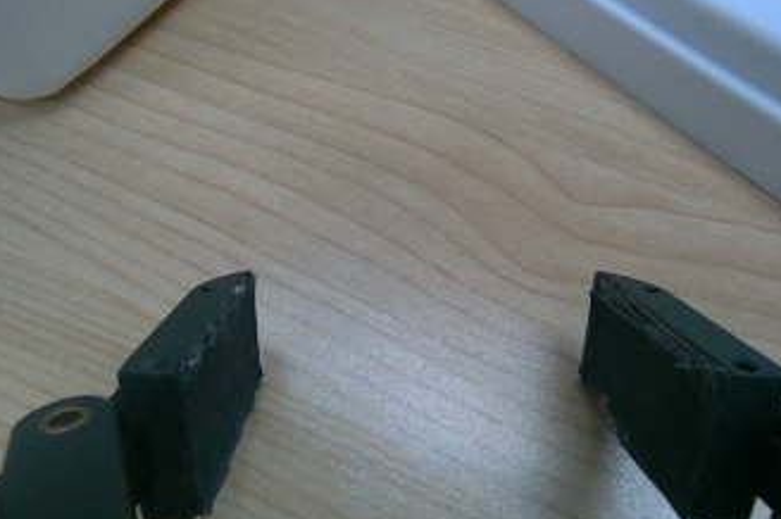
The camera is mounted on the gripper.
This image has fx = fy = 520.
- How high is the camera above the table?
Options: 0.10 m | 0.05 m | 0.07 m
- 0.10 m
